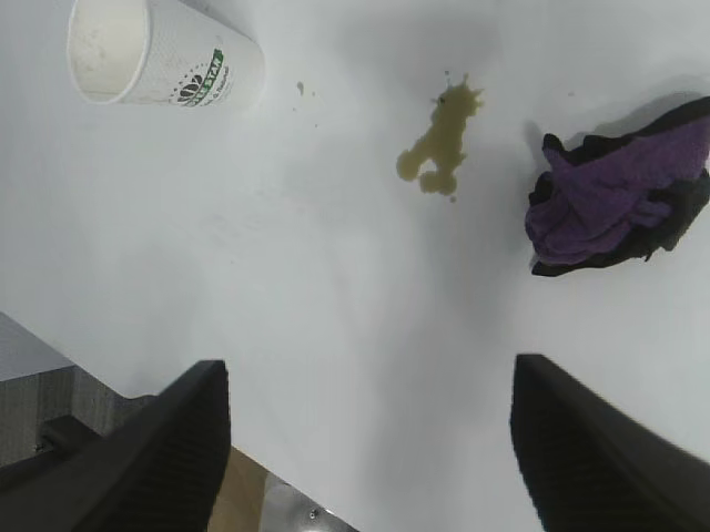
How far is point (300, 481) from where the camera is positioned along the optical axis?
0.431 m

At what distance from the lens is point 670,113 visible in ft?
0.848

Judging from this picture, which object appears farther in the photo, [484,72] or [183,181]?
[183,181]

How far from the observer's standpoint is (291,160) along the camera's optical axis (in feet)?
1.390

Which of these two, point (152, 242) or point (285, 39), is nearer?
point (285, 39)

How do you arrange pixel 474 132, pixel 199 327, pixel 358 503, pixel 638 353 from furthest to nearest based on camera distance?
pixel 199 327, pixel 358 503, pixel 474 132, pixel 638 353

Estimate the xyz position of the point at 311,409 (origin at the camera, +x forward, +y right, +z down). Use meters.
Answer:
(0.421, -0.035, 0.116)

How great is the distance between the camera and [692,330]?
284 mm

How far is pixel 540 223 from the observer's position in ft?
0.883

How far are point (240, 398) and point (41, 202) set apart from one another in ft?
1.123

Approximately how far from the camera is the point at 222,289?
47.0 centimetres

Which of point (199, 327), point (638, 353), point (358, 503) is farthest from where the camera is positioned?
point (199, 327)

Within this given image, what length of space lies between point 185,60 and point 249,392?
0.254 m

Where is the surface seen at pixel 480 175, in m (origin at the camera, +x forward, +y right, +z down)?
(0.340, 0.073, -0.046)

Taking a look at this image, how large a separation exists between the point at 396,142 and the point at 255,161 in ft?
0.419

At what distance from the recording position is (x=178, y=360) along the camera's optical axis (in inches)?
19.95

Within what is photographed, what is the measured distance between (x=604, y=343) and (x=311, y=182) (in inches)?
8.71

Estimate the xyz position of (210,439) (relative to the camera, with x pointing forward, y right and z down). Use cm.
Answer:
(10.8, -2.8, 3.5)

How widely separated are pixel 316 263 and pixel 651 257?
218 millimetres

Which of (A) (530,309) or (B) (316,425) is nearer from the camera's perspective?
(A) (530,309)

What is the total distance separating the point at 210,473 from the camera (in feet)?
0.355

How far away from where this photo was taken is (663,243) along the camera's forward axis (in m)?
0.267

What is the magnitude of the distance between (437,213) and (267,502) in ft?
0.924
